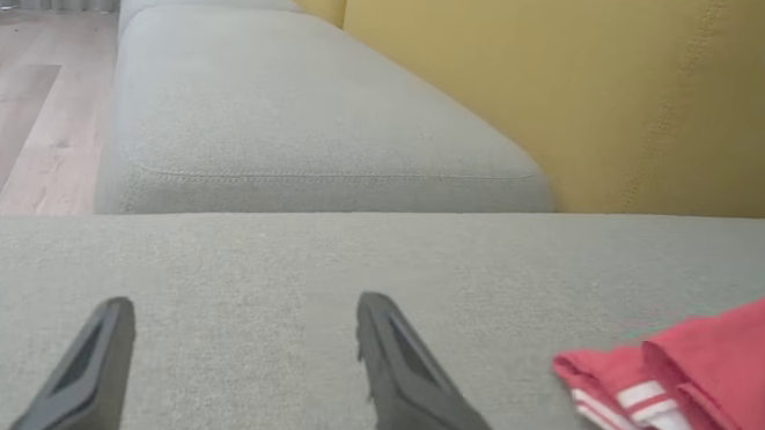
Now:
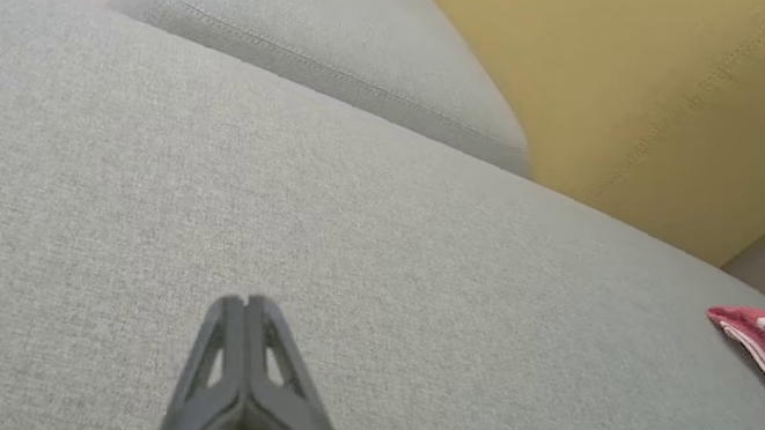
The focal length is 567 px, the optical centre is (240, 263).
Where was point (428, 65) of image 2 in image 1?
[408, 133]
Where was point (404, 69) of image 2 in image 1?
[386, 148]
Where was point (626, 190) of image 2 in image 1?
[662, 176]
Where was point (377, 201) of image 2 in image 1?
hidden
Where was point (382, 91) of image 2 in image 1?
[372, 177]
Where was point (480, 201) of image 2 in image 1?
[504, 275]
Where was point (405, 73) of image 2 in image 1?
[388, 151]
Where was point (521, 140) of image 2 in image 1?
[532, 166]
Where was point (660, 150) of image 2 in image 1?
[679, 126]
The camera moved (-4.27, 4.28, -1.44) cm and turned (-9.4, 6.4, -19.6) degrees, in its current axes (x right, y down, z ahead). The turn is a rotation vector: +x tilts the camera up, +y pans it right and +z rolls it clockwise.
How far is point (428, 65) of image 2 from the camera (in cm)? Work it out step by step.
Match in image 1: (408, 133)
Lens distortion: small
Without the rotation = (408, 133) rotated by (9.4, -6.4, 19.6) degrees = (398, 93)
Parallax in x = 398 - 428 = -30 px
Pixels from centre = 398 - 240 = 158 px
Depth = (focal length * move right - pixels from centre * move ahead) / parallax = (567 * (-4.27) - 158 * (-1.44)) / (-30) = (-2421.09 - (-227.52)) / (-30) = -2193.57 / (-30) = 73.1 cm
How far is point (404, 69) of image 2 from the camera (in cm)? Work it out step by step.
Match in image 1: (386, 148)
Lens distortion: small
Without the rotation = (386, 148) rotated by (9.4, -6.4, 19.6) degrees = (372, 100)
Parallax in x = 372 - 404 = -32 px
Pixels from centre = 372 - 240 = 132 px
Depth = (focal length * move right - pixels from centre * move ahead) / parallax = (567 * (-4.27) - 132 * (-1.44)) / (-32) = (-2421.09 - (-190.08)) / (-32) = -2231.01 / (-32) = 69.7 cm
